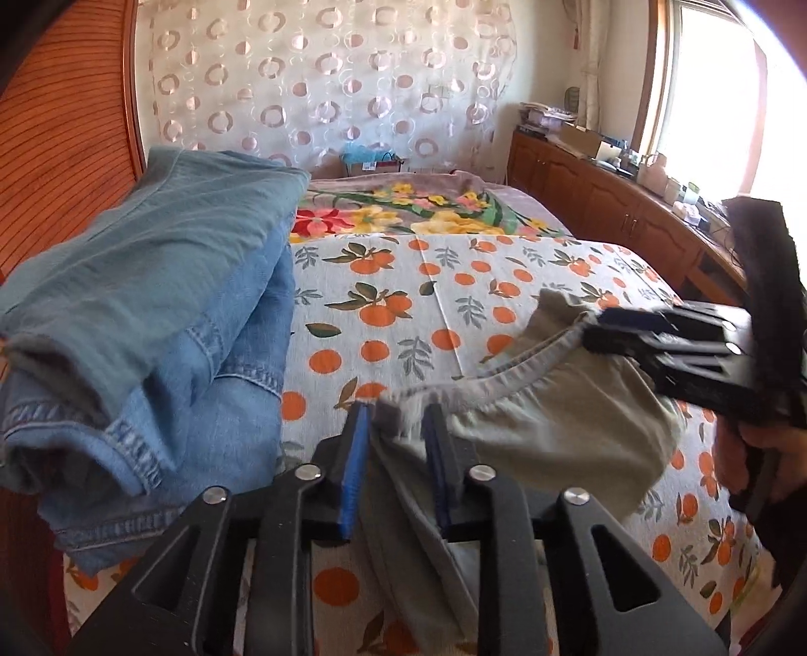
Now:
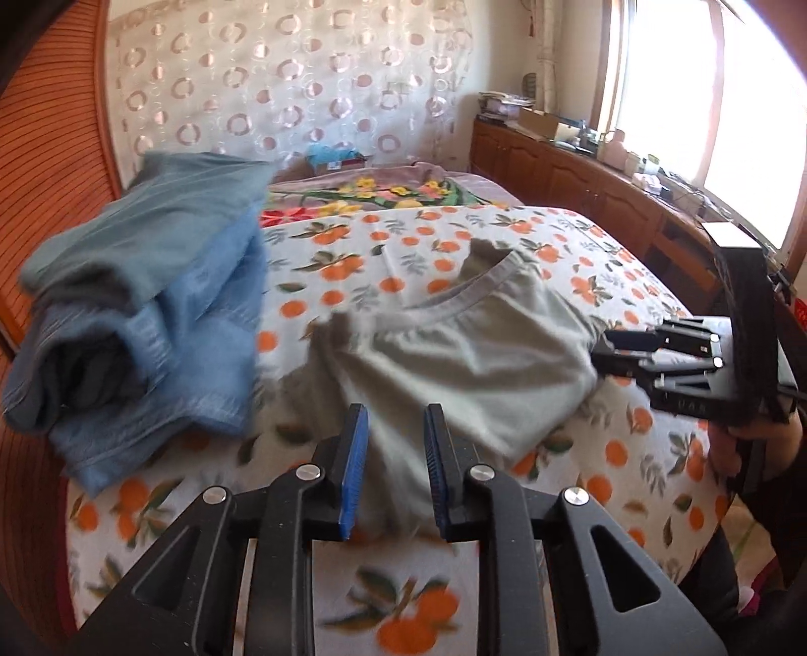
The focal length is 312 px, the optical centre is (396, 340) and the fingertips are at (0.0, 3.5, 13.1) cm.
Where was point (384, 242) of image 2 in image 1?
[434, 278]
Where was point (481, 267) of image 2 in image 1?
[552, 324]
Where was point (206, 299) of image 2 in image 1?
[214, 366]
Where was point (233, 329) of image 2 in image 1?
[250, 400]
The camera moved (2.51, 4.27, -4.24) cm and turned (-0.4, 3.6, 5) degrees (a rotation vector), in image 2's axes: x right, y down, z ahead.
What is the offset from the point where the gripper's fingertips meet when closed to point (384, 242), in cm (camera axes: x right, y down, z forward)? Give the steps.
Same point in image 1: (434, 278)
Lens distortion: small
Without the rotation = (434, 278) rotated by (0.4, -3.6, -5) degrees = (409, 274)
Disparity in y = 274 − 242 = 32 px
Pixels from centre = 274 − 340 = -66 px
Depth = (focal length × move down − pixels from centre × move ahead) ÷ disparity = (312 × 4.27 − (-66) × (-4.24)) ÷ 32 = (1332.24 − 279.84) ÷ 32 = 1052.4 ÷ 32 = 32.9 cm
Right of the camera ≈ -1.3 cm
Down from the camera ≈ -10.6 cm
Offset = (right, down, depth) − fingertips = (-1.3, -10.6, 32.9) − (0.0, 3.5, 13.1) = (-1.3, -14.1, 19.8) cm
Is that point where the fingertips would close? no
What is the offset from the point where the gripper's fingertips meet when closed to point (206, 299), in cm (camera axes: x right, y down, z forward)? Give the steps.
Same point in image 1: (214, 366)
Lens distortion: too large to triangulate
Depth by eye ≈ 16.0 cm
Right of the camera ≈ -11.3 cm
Down from the camera ≈ -2.4 cm
Offset = (right, down, depth) − fingertips = (-11.3, -2.4, 16.0) − (0.0, 3.5, 13.1) = (-11.3, -5.9, 2.9) cm
Is that point where the fingertips would close? no
